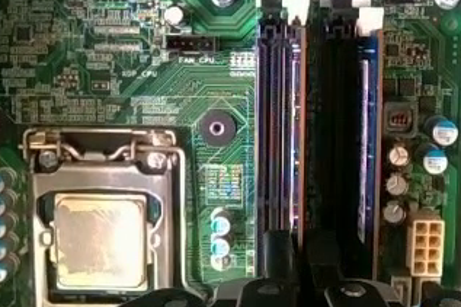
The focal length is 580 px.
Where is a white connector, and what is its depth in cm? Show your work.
Pixel: (425, 249)
Edge pixels: (406, 245), (444, 245)
Size in the image = 444 − 406 = 38 px
True size ≈ 1.2 cm
Depth = focal length × true size / size in the image = 580 × 1.2 / 38 = 18.3 cm
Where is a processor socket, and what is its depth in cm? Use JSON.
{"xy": [98, 240], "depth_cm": 18.9}
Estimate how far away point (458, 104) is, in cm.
18.9
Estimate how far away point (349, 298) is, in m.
0.116
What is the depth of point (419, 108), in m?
0.187
